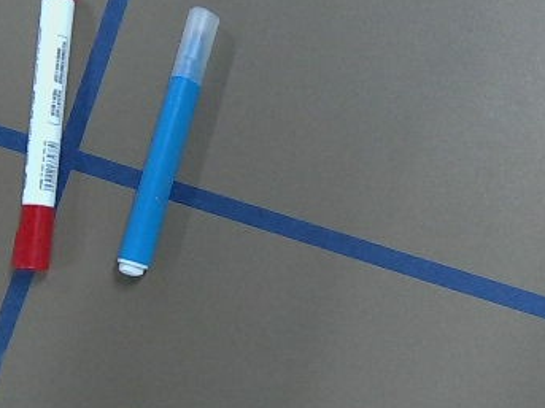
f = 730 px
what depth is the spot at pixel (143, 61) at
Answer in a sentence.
The camera is separated from the spot at pixel (143, 61) by 378 millimeters.
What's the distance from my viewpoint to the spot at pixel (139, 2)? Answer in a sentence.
Along the camera's viewing axis, the spot at pixel (139, 2) is 384 millimeters out.
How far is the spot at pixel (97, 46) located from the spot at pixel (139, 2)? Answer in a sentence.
The Euclidean distance from the spot at pixel (97, 46) to the spot at pixel (139, 2) measures 31 millimeters.
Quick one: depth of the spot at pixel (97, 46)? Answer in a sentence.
The spot at pixel (97, 46) lies at roughly 382 millimeters from the camera.
